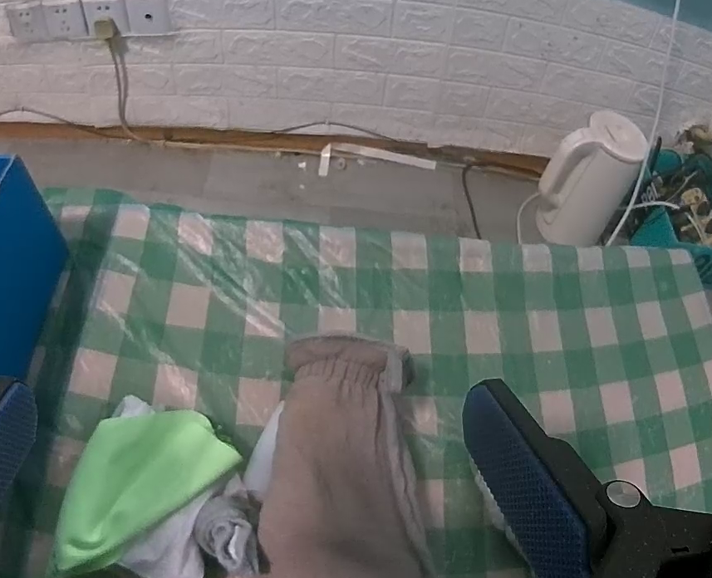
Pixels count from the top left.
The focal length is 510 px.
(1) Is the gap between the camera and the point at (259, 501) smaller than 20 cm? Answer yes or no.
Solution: No
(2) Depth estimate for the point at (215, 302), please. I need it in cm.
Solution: Roughly 37.9 cm.
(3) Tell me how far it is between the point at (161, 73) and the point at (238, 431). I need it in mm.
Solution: I get 757 mm.
